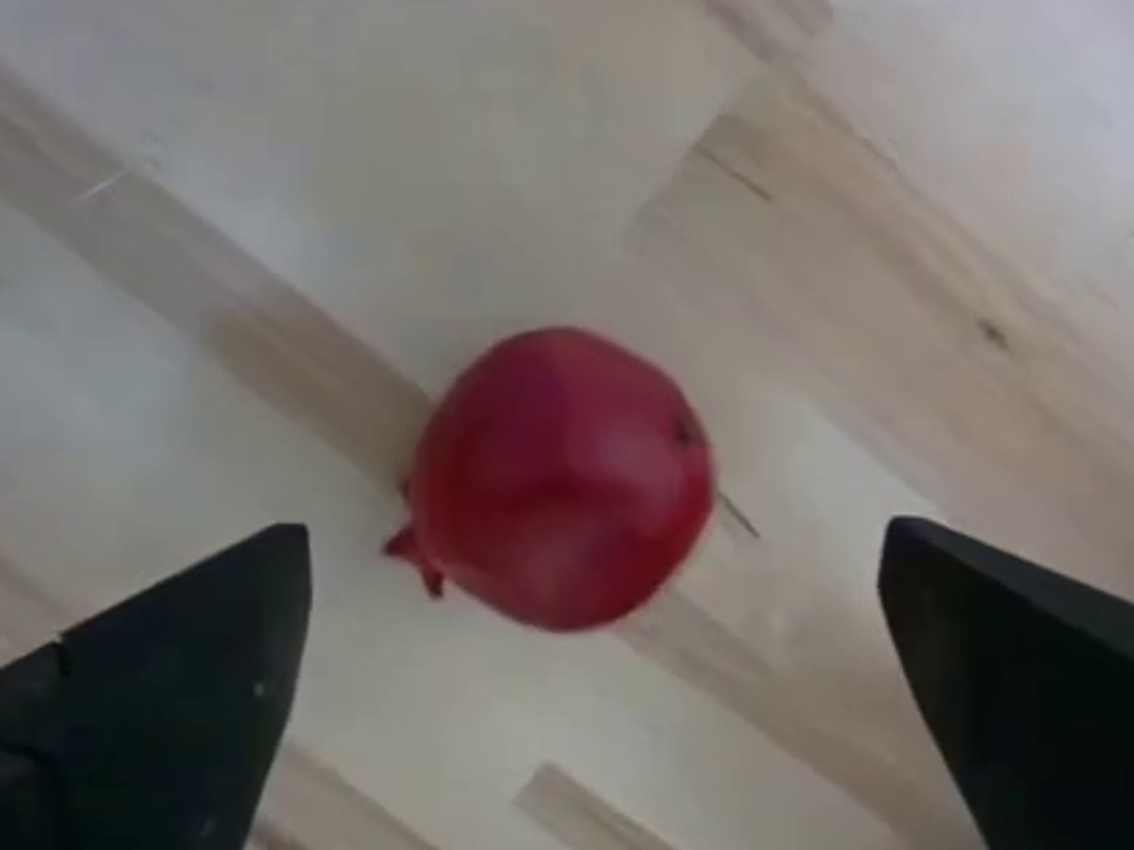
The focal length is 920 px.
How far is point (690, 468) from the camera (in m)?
0.136
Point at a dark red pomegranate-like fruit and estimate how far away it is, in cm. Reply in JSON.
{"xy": [558, 488], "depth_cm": 12.8}
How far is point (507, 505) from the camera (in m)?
0.130
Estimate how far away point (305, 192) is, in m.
0.162
